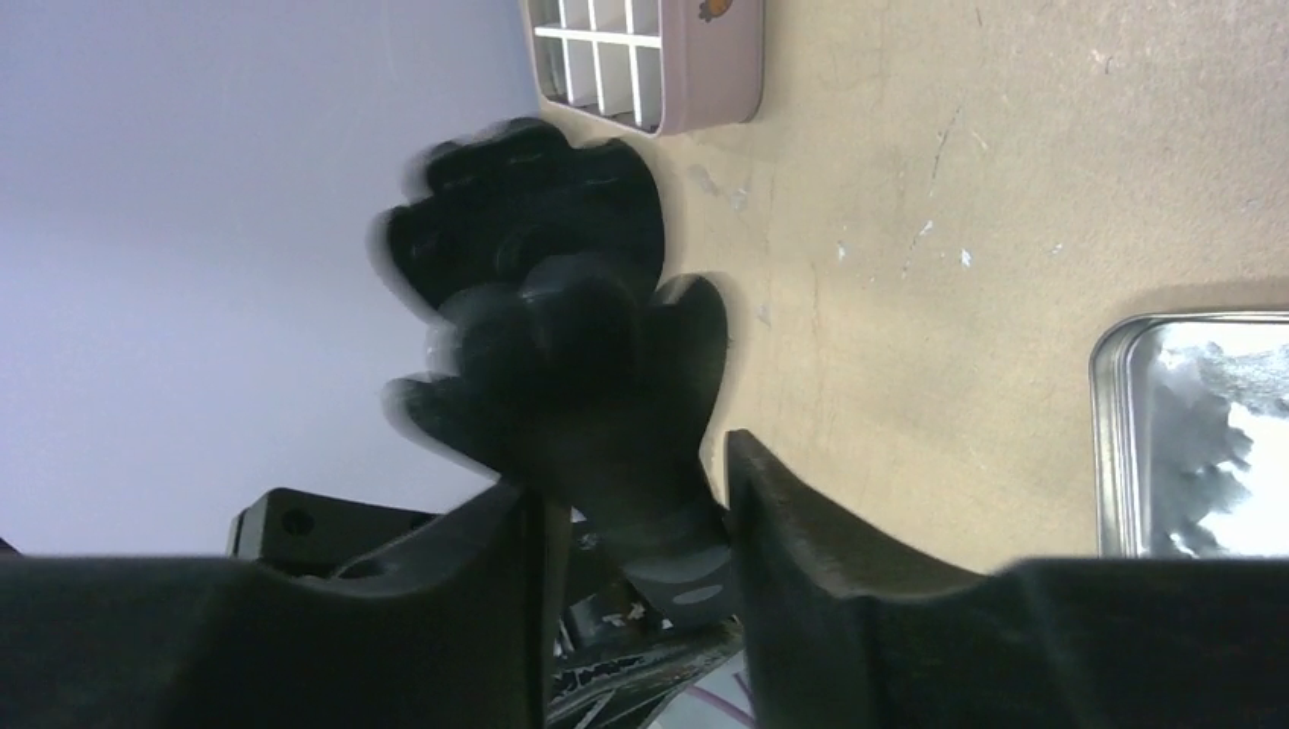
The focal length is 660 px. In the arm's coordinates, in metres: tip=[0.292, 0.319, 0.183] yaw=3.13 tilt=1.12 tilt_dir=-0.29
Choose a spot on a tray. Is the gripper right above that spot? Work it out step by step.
Tray: pixel (1187, 368)
Going straight down, the gripper lands at: (1121, 280)
Offset right in the image ≈ 0.030 m
Offset up in the image ≈ -0.015 m
Image right, in the arm's axes = (cos(yaw), sin(yaw)) = (cos(3.13), sin(3.13)) = (-1.000, 0.012)
Image up, in the arm's axes = (-sin(yaw), cos(yaw)) = (-0.012, -1.000)
Move = offset right × image right + offset up × image up = 0.030 × (-1.000, 0.012) + (-0.015) × (-0.012, -1.000) = (-0.030, 0.015) m
Target = tip + move = (0.292, 0.319) + (-0.030, 0.015) = (0.262, 0.334) m
Distance to move = √((-0.030)² + 0.015²) = 0.034 m
Lined up (within 0.02 m)? 0.034 ≥ 0.02, so no
